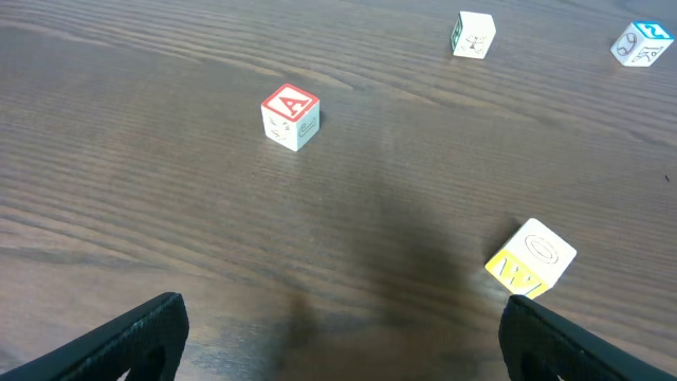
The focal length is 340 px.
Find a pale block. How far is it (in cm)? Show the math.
Pixel: (645, 40)
Edge pixels: (626, 30), (657, 59)
Size in the image = √((657 - 626)² + (59 - 30)²) = 42 px
Actual size ≈ 4.1 cm
Distance = focal length · actual size / size in the image = 340 · 4.1 / 42 = 33.2 cm
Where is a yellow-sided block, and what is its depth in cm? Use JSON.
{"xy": [506, 268], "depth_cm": 19.5}
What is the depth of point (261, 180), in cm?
23.4
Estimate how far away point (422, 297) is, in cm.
19.7
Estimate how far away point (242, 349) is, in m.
0.18
